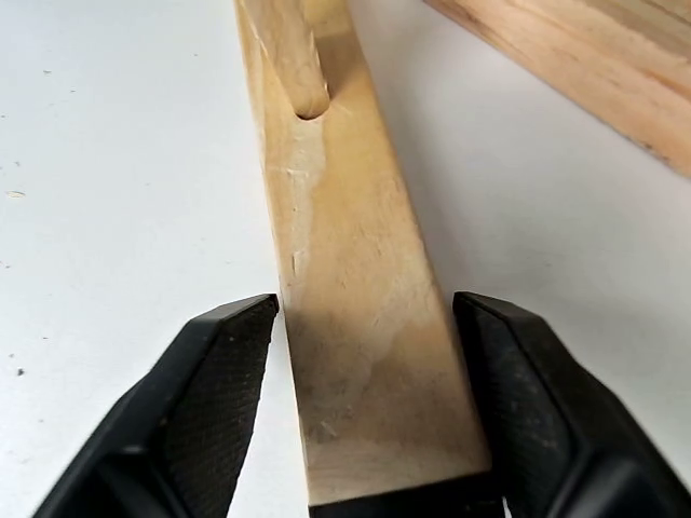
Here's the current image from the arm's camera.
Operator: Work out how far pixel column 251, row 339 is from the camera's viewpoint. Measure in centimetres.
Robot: 8.2
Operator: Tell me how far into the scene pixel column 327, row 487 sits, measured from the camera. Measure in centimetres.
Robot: 7.1
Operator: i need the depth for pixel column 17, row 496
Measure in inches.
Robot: 3.7
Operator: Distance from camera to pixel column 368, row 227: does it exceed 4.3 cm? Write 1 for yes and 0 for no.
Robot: 1
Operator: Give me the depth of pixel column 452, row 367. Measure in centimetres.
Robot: 7.6
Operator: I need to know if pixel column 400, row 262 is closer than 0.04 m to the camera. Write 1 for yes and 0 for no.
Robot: 0
